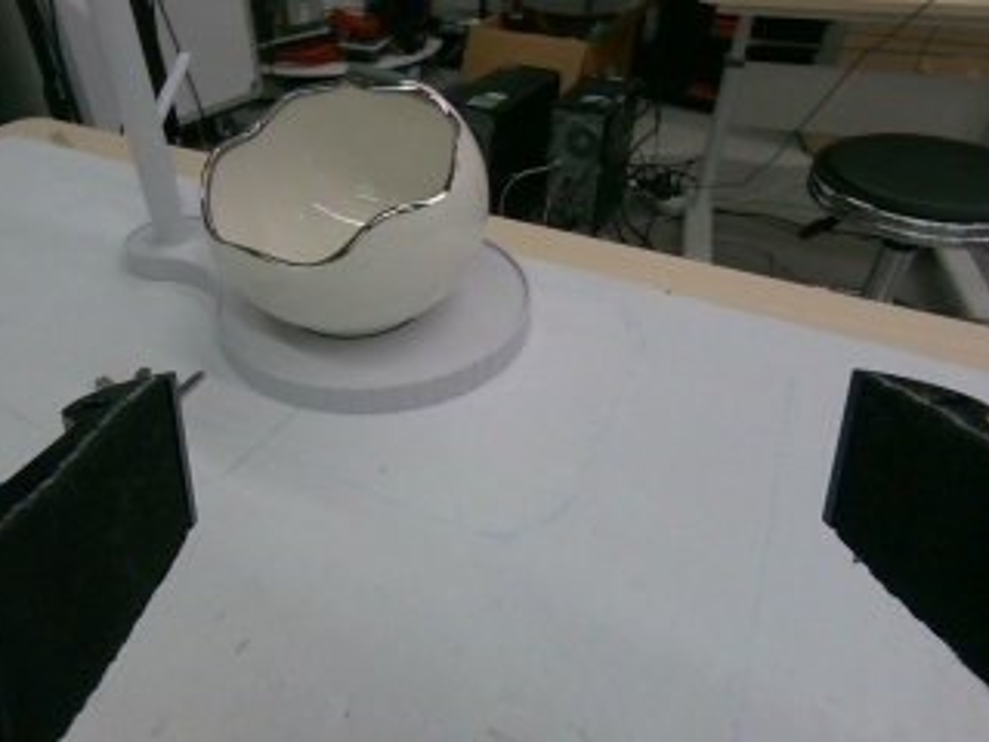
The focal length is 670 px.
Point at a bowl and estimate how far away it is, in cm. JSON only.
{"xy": [338, 199], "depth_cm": 36.9}
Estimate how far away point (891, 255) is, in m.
1.06
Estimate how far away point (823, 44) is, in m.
1.73
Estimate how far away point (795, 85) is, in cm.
168.3
